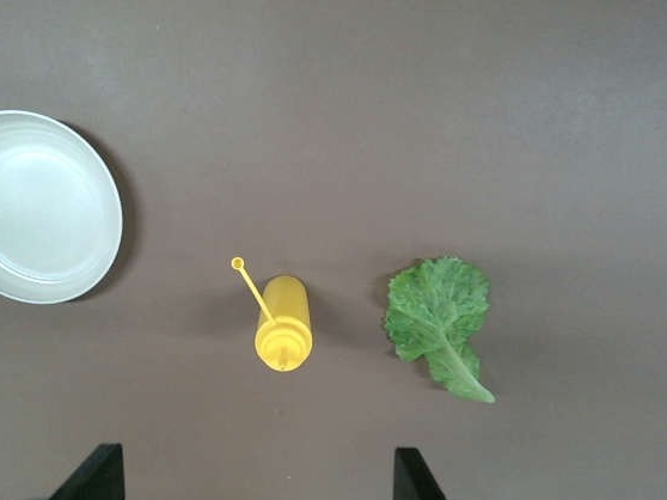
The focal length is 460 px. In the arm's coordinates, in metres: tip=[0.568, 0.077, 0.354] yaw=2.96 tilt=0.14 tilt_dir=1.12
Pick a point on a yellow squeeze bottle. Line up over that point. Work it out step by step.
Yellow squeeze bottle: at (283, 331)
Where the gripper would land: (292, 262)
Gap right in the picture ~ -0.003 m
Gap up in the picture ~ -0.028 m
Picture right, in the arm's axes = (cos(yaw), sin(yaw)) = (cos(2.96), sin(2.96)) = (-0.984, 0.181)
Picture up, in the arm's axes = (-sin(yaw), cos(yaw)) = (-0.181, -0.984)
Move = gap right * picture right + gap up * picture up = -0.003 * (-0.984, 0.181) + (-0.028) * (-0.181, -0.984) = (0.008, 0.027) m
Goal = tip + move = (0.568, 0.077) + (0.008, 0.027) = (0.576, 0.104) m
Length of the move = sqrt(0.008**2 + 0.027**2) = 0.028 m
Lined up to begin with (within 0.02 m)? 0.028 >= 0.02, so no
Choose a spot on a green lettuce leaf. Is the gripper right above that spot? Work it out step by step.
Green lettuce leaf: at (438, 298)
Where the gripper would land: (292, 262)
Gap right in the picture ~ 0.156 m
Gap up in the picture ~ -0.036 m
Picture right, in the arm's axes = (cos(yaw), sin(yaw)) = (cos(2.96), sin(2.96)) = (-0.984, 0.181)
Picture up, in the arm's axes = (-sin(yaw), cos(yaw)) = (-0.181, -0.984)
Move = gap right * picture right + gap up * picture up = 0.156 * (-0.984, 0.181) + (-0.036) * (-0.181, -0.984) = (-0.147, 0.064) m
Goal = tip + move = (0.568, 0.077) + (-0.147, 0.064) = (0.421, 0.141) m
Length of the move = sqrt((-0.147)**2 + 0.064**2) = 0.160 m
Lined up (within 0.02 m)? 0.160 >= 0.02, so no
